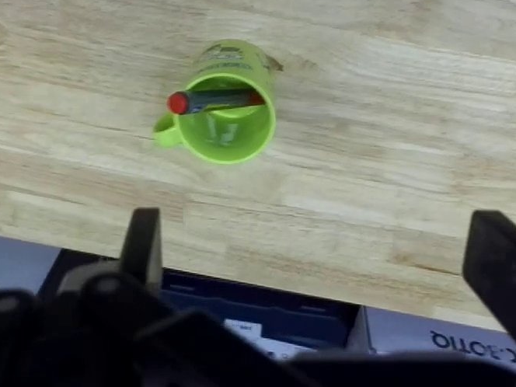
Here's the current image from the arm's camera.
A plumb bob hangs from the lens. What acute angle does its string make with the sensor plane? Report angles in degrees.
58
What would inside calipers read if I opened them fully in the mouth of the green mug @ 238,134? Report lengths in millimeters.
79
